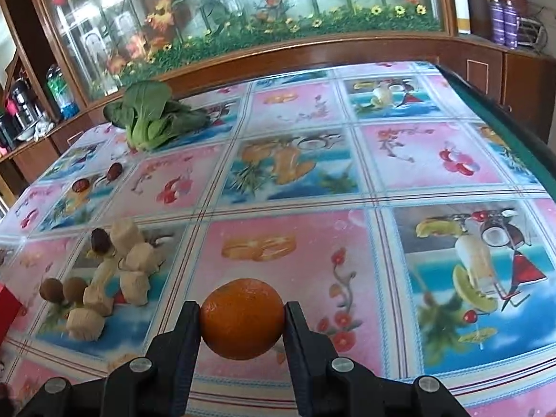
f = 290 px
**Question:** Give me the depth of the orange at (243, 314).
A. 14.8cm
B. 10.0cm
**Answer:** B

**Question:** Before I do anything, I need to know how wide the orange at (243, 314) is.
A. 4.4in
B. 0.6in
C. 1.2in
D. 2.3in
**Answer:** C

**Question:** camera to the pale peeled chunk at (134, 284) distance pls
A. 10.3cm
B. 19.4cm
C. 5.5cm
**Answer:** B

